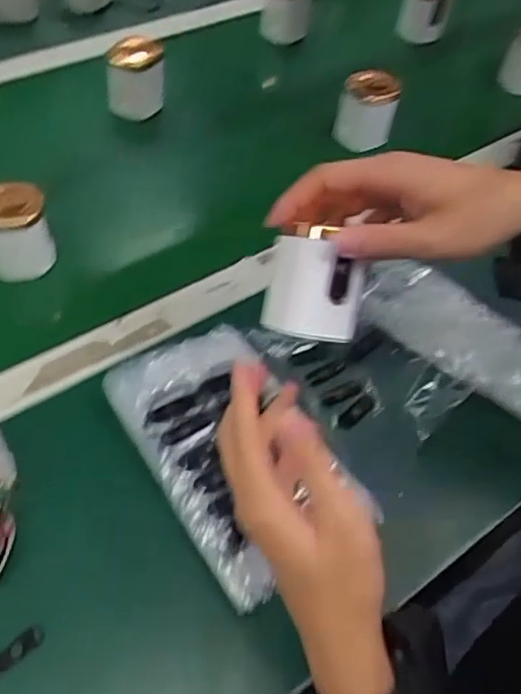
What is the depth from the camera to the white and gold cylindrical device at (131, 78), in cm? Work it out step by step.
Opposite edges: (135, 35), (135, 121)
Actual size across the line of sight: about 10.4 cm
Size in the image = 121 - 35 = 86 px
Focal length: about 640 px
Depth = focal length * actual size / size in the image = 640 * 10.4 / 86 = 77.4 cm
